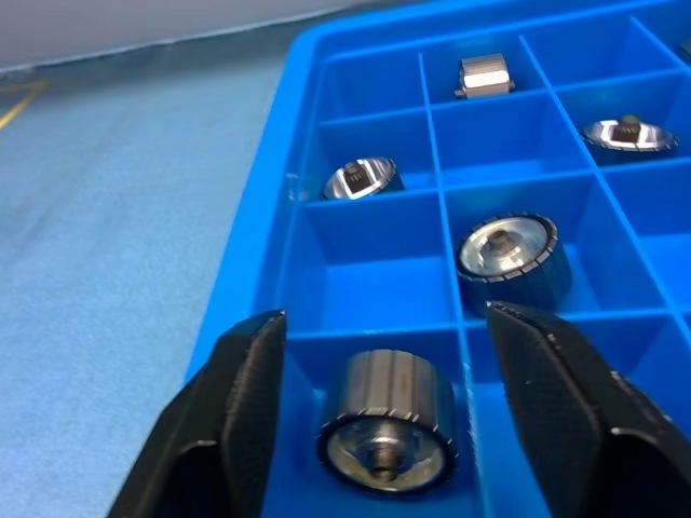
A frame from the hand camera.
the point at <620, 386> z distance from camera (meters): 0.066
d(the point at <642, 313>, the point at <620, 386>) (meters): 0.060
closer to viewer the point at <420, 109> vs the point at <642, 313>: point at <642, 313>
larger camera distance the point at <526, 270> or the point at <424, 191>: point at <424, 191>
